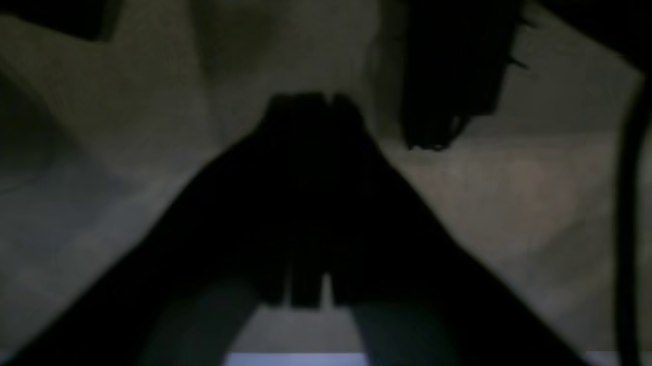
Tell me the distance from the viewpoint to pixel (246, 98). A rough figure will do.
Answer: 675 millimeters
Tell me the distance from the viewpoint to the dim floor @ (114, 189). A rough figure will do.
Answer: 783 millimeters
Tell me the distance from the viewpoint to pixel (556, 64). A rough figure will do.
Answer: 701 millimeters
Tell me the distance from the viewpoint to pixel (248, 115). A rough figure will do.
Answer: 693 millimeters
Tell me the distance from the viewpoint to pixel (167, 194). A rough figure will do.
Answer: 789 millimeters
